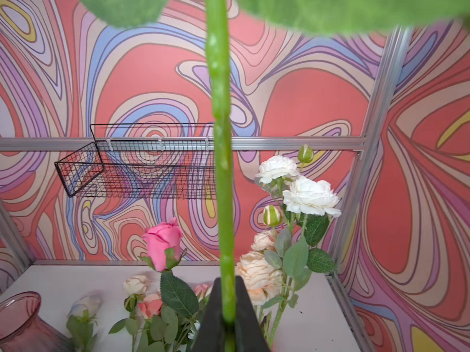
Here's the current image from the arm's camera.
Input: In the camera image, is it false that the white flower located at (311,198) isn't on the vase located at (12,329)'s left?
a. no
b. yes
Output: a
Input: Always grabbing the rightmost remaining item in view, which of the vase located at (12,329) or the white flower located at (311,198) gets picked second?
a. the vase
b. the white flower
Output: a
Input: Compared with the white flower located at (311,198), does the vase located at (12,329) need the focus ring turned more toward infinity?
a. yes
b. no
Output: a
